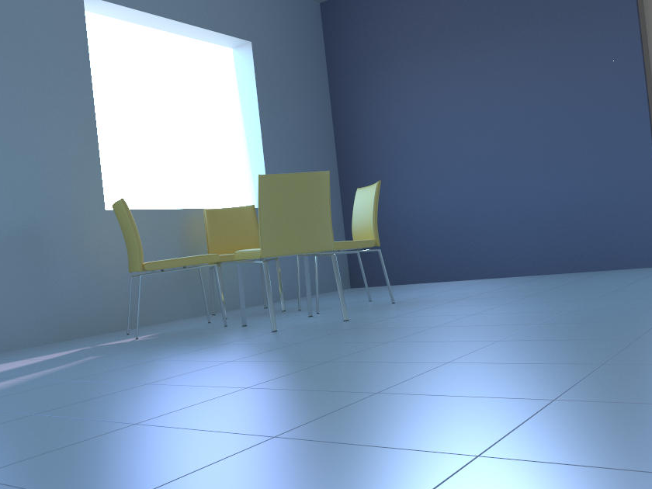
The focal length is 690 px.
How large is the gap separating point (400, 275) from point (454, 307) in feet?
7.92

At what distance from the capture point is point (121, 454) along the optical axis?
122cm

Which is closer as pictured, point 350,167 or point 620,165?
point 620,165

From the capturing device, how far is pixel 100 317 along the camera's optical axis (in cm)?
389

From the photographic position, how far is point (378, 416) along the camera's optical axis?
130cm

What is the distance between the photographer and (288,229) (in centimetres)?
312

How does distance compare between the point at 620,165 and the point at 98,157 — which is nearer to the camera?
the point at 98,157

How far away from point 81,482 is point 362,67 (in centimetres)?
511

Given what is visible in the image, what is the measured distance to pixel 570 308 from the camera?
2737 mm

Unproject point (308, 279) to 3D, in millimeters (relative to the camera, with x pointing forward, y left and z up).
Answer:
(3576, 91, -180)

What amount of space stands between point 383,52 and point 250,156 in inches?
56.7

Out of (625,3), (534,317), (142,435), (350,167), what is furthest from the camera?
(350,167)

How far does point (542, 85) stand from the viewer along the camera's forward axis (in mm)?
4937

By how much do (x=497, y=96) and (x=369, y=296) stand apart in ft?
6.45

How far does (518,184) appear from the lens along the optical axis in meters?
5.07

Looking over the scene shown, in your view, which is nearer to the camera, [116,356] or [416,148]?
[116,356]

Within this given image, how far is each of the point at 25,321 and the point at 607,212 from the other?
372cm

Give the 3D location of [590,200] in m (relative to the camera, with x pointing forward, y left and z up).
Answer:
(4.78, -1.82, 0.30)

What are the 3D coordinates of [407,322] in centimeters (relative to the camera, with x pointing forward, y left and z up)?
(285, -34, -32)

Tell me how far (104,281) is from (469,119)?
116 inches

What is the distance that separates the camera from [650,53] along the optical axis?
456 centimetres

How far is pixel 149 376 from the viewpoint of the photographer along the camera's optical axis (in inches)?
82.8

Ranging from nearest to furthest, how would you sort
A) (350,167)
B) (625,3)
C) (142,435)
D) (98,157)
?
(142,435) < (98,157) < (625,3) < (350,167)
